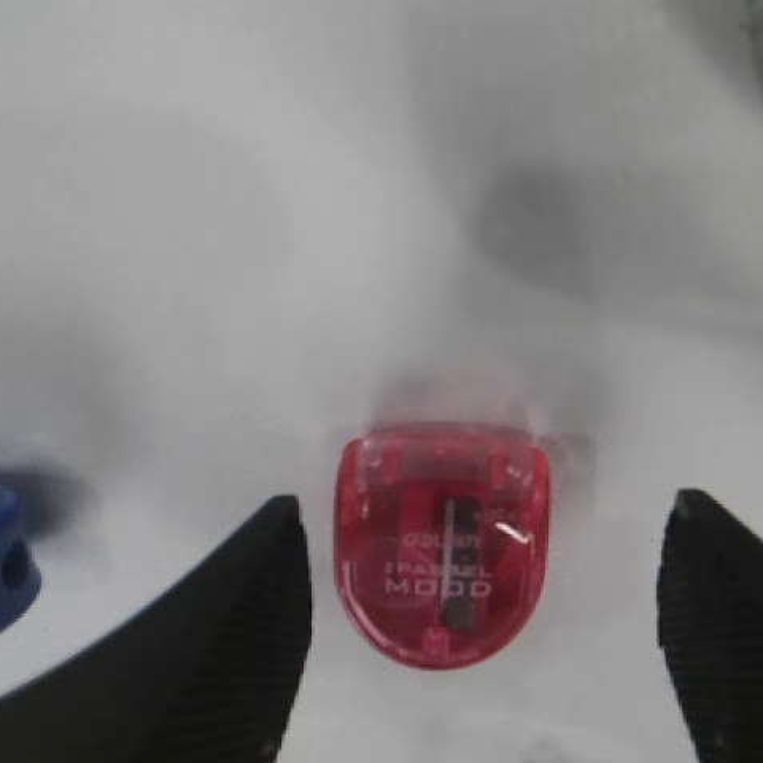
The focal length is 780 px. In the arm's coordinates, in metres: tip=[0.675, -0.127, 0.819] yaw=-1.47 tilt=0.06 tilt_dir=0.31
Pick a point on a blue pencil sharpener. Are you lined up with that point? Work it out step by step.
Blue pencil sharpener: at (5, 571)
Spot straight below the gripper: (480, 484)
Gap right in the image ≈ -0.078 m
Gap up in the image ≈ -0.013 m
Image right, in the arm's axes = (cos(yaw), sin(yaw)) = (cos(-1.47), sin(-1.47)) = (0.101, -0.995)
Image up, in the arm's axes = (-sin(yaw), cos(yaw)) = (0.995, 0.101)
Move = gap right × image right + gap up × image up = -0.078 × (0.101, -0.995) + (-0.013) × (0.995, 0.101) = (-0.021, 0.076) m
Target = tip + move = (0.675, -0.127) + (-0.021, 0.076) = (0.654, -0.051) m
Length of the move = √((-0.021)² + 0.076²) = 0.079 m
Lined up (within 0.02 m)? 0.079 ≥ 0.02, so no
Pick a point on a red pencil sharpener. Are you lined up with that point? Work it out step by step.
Red pencil sharpener: at (441, 501)
Spot straight below the gripper: (480, 484)
Gap right in the image ≈ -0.006 m
Gap up in the image ≈ -0.002 m
Image right, in the arm's axes = (cos(yaw), sin(yaw)) = (cos(-1.47), sin(-1.47)) = (0.101, -0.995)
Image up, in the arm's axes = (-sin(yaw), cos(yaw)) = (0.995, 0.101)
Move = gap right × image right + gap up × image up = -0.006 × (0.101, -0.995) + (-0.002) × (0.995, 0.101) = (-0.003, 0.006) m
Target = tip + move = (0.675, -0.127) + (-0.003, 0.006) = (0.672, -0.121) m
Length of the move = √((-0.003)² + 0.006²) = 0.007 m
Lined up (within 0.02 m)? 0.007 < 0.02, so yes
